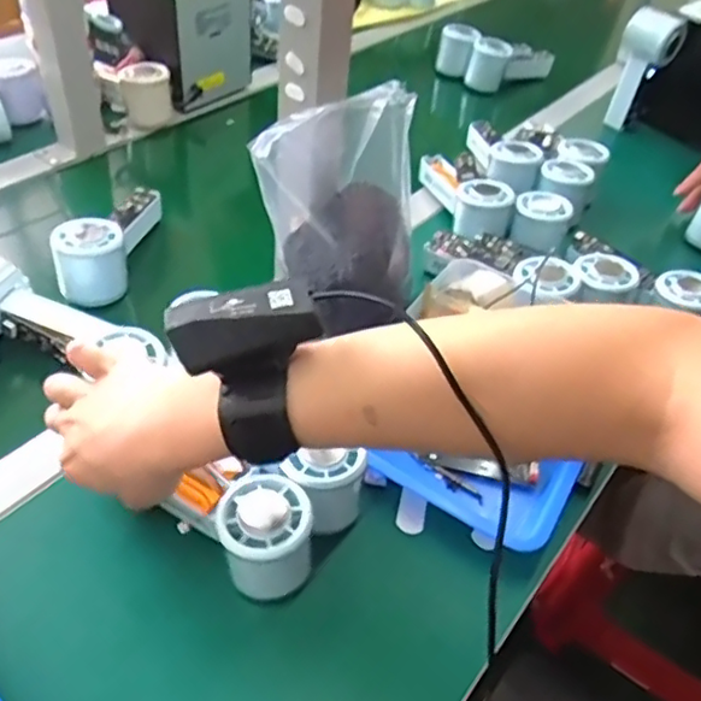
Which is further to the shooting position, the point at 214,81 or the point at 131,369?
the point at 214,81

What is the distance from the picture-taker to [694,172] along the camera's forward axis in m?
0.762

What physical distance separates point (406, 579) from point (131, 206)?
43.9cm

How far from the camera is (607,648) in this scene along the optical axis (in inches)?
41.90

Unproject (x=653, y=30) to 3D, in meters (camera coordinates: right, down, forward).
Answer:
(0.386, -0.408, 0.871)

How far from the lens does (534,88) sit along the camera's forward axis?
1.122m

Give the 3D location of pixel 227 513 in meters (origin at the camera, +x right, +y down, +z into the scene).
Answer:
(-0.074, 0.098, 0.410)

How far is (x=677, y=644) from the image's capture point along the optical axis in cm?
101.6

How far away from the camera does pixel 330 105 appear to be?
0.490 m

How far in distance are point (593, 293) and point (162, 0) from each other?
0.582 metres

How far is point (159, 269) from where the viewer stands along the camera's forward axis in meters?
0.980

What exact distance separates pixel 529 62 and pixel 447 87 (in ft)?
0.446

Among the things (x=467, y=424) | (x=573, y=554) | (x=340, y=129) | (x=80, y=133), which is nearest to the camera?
(x=467, y=424)

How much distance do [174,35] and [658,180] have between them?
0.667m

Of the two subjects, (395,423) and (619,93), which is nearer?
(395,423)

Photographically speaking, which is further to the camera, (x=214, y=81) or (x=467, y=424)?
(x=214, y=81)

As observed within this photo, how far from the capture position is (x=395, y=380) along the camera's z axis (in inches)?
12.30

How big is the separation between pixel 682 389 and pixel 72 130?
693 millimetres

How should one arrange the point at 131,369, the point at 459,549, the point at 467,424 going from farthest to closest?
1. the point at 459,549
2. the point at 131,369
3. the point at 467,424

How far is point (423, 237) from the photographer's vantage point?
0.788 m

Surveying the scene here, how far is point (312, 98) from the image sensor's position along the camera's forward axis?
504 mm

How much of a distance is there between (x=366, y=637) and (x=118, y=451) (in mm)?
227

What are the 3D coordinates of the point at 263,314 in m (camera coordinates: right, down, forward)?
(-0.041, -0.017, 0.321)
